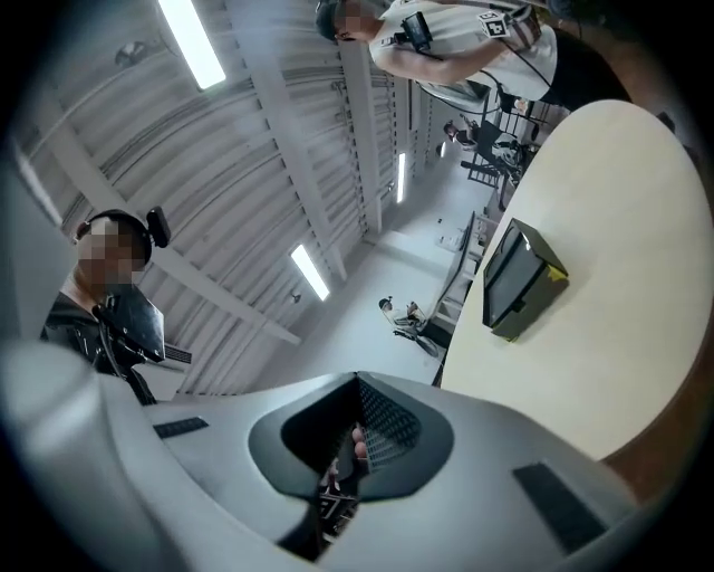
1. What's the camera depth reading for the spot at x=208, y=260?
1.47 metres
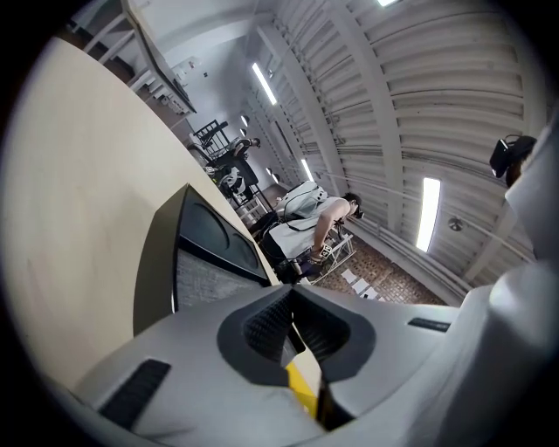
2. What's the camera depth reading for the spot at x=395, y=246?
2.30 metres
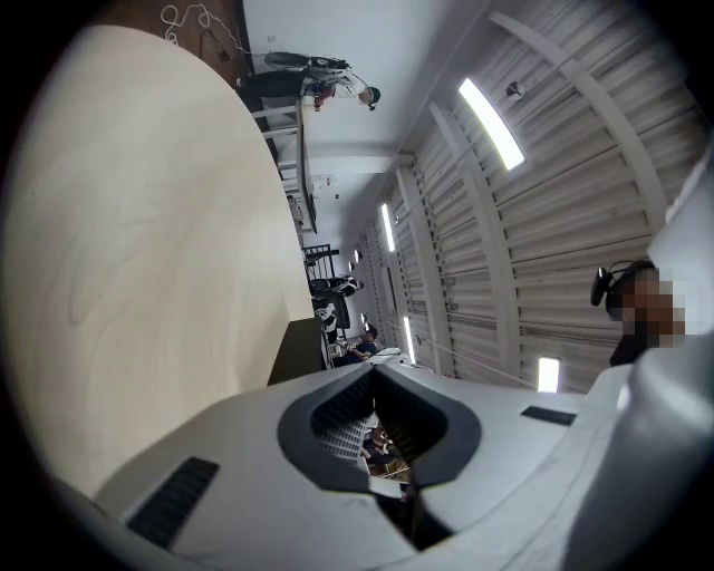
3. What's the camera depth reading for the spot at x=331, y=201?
4.25 metres
